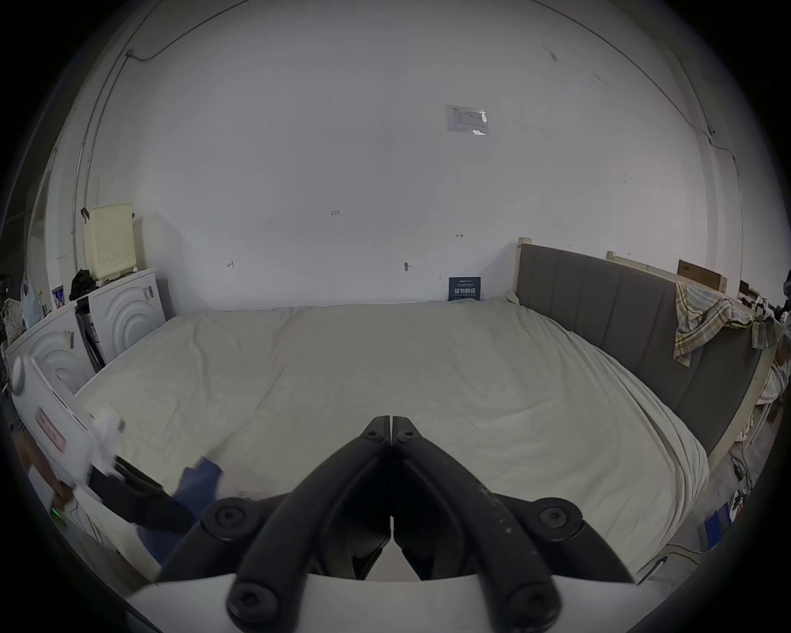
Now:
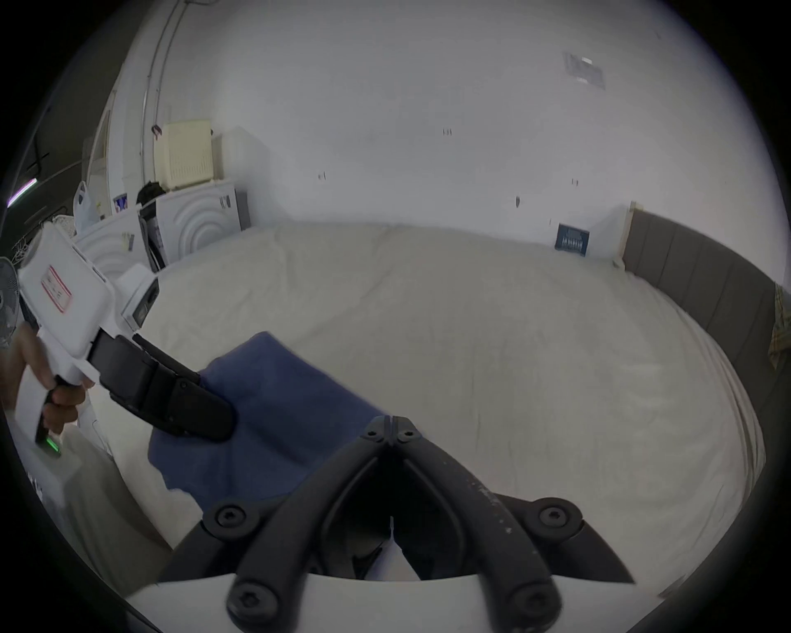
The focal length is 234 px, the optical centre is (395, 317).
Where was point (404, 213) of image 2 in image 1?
[305, 294]
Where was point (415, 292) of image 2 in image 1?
[299, 392]
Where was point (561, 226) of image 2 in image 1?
[452, 279]
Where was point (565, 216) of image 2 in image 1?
[454, 269]
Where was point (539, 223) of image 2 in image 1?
[430, 281]
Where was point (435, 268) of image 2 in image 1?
[320, 361]
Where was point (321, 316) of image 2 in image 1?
[231, 425]
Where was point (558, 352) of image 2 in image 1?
hidden
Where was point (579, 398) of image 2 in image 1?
hidden
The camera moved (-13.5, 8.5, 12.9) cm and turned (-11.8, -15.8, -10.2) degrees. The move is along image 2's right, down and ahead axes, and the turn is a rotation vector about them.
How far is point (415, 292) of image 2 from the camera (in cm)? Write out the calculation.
Match in image 1: (299, 392)
Lens distortion: too large to triangulate
Depth by eye ≈ 44.7 cm
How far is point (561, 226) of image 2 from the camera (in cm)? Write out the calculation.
Match in image 1: (452, 279)
Lens distortion: too large to triangulate
Depth by eye ≈ 85.9 cm
